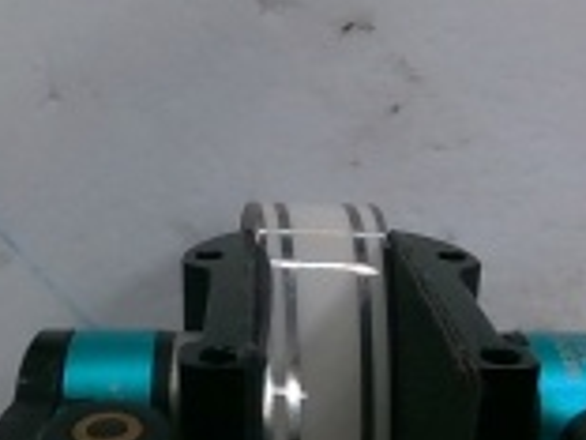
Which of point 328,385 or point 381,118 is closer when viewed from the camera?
point 328,385

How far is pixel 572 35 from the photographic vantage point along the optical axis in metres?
0.130

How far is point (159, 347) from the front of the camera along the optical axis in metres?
0.082

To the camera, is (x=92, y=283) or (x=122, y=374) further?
(x=92, y=283)

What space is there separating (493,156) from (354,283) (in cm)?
4.2

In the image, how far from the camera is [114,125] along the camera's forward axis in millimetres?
122

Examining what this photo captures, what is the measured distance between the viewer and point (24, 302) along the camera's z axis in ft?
0.379

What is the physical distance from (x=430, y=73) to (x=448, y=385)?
62 millimetres

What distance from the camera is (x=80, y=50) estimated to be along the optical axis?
125 millimetres

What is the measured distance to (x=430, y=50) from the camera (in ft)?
0.421

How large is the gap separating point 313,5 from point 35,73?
0.044m

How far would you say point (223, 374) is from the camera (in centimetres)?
7.4

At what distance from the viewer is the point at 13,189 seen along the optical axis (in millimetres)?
119

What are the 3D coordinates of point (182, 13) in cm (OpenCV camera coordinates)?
(-1.7, -3.2, 12.7)

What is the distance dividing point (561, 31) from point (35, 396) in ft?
0.316

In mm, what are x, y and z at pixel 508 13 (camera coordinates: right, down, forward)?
(33, -32, 131)

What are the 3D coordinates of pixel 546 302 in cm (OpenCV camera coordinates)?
(3.7, 1.2, 12.0)

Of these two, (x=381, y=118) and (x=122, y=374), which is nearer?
(x=122, y=374)

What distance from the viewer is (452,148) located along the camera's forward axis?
125 mm
